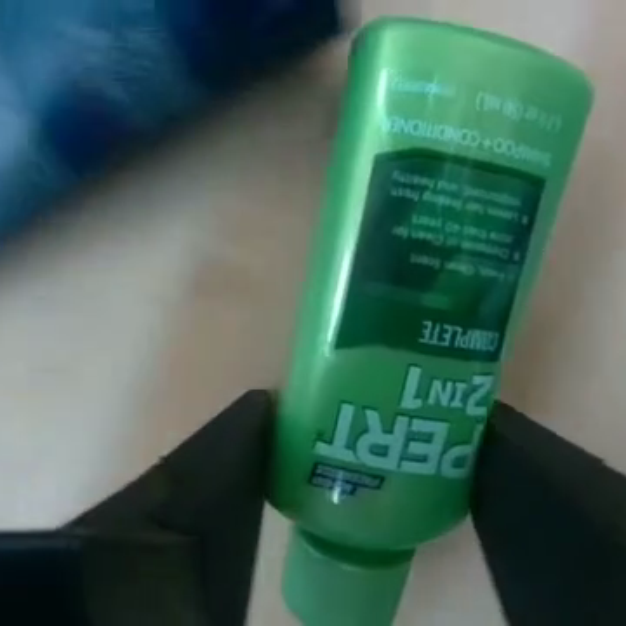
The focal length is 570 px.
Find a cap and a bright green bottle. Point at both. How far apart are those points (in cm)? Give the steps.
Cap: at (345, 583), depth: about 9.0 cm
Bright green bottle: at (426, 298), depth: about 7.7 cm
Gap in the image plane: about 4.7 cm
Depth gap = 9.0 - 7.7 = 1.3 cm
Distance = sqrt(gap in the image plane^2 + depth gap^2) = sqrt(4.7^2 + 1.3^2) = 4.9 cm
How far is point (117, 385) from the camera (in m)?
0.101
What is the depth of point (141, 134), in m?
0.078
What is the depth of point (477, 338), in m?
0.080
